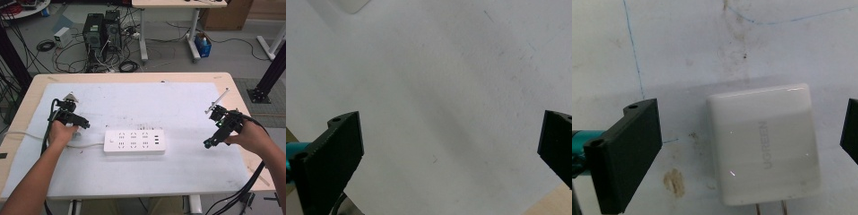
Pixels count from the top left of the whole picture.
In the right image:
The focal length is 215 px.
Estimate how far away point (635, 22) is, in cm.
12.2
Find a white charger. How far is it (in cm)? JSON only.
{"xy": [764, 145], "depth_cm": 9.3}
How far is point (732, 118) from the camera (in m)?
0.09
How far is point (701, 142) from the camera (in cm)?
12.0
